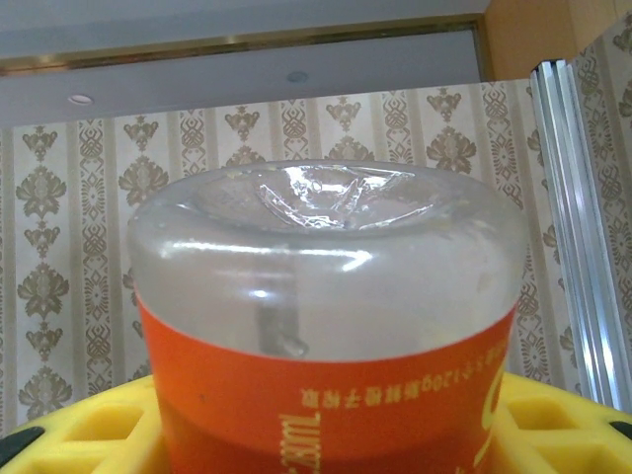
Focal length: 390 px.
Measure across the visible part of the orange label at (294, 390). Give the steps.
True size: about 5.2 cm
Opposite edges: (156, 388), (497, 395)
Size in the image = sqrt((497 - 156)^2 + (395 - 388)^2) = 341 px
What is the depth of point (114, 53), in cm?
213.3
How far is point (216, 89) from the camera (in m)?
2.336
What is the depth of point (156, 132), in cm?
53.2
